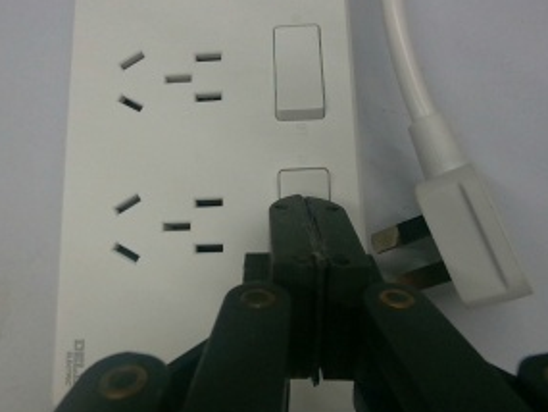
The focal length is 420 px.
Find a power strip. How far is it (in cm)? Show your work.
Position in the image: (212, 97)
Opposite edges: (66, 188), (358, 188)
Apparent size = 358 - 66 = 292 px
Actual size ~ 8.4 cm
Depth = focal length * actual size / apparent size = 420 * 8.4 / 292 = 12.1 cm
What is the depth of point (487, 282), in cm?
9.9
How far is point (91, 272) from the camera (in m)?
0.117
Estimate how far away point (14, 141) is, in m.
0.153
